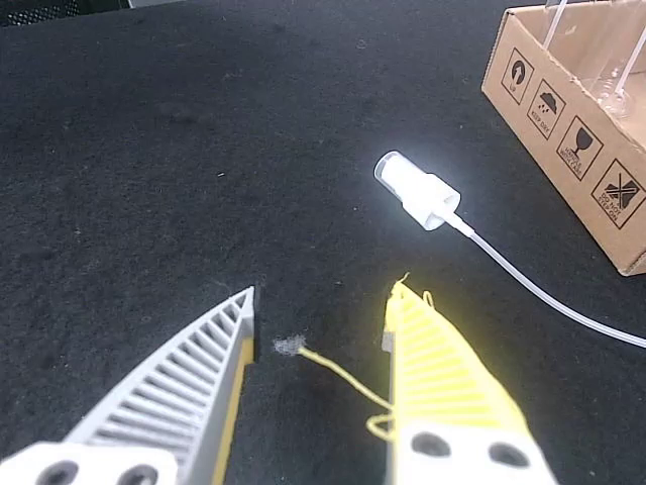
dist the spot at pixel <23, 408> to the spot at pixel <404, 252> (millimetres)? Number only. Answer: 163
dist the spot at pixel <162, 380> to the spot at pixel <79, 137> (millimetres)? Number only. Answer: 213
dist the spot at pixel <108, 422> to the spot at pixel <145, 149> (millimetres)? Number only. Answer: 197
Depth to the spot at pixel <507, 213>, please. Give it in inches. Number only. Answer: 8.8
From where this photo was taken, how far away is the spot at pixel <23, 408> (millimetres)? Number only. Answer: 168
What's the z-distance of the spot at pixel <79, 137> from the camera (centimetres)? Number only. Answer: 26.1
